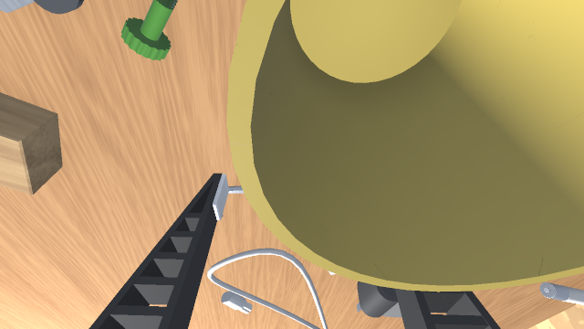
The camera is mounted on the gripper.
| the battery at column 562, row 292 distance to camera | 10.1 in |
| nearer to lens (the bolt at column 150, row 31 / the plug at column 375, row 299) | the bolt |
| nearer to lens (the spot at column 15, row 282 / the spot at column 103, row 194) | the spot at column 103, row 194 |
| camera range to the spot at column 5, row 58 | 5.5 in |
